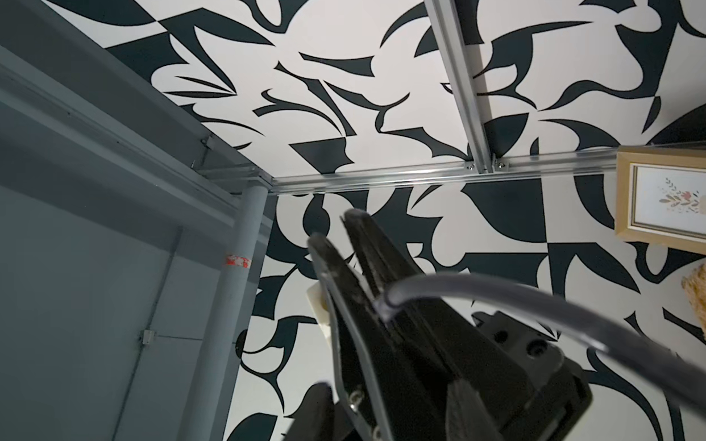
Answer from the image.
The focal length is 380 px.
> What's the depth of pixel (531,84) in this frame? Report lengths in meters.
0.544 meters or so.
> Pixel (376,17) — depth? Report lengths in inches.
18.9 inches.
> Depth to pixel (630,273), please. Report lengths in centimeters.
It's roughly 61.6 centimeters from the lens.
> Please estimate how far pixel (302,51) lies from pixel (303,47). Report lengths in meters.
About 0.010 meters apart.
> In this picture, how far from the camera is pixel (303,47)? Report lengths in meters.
0.549 meters, roughly.
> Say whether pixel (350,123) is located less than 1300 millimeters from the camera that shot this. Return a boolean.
true
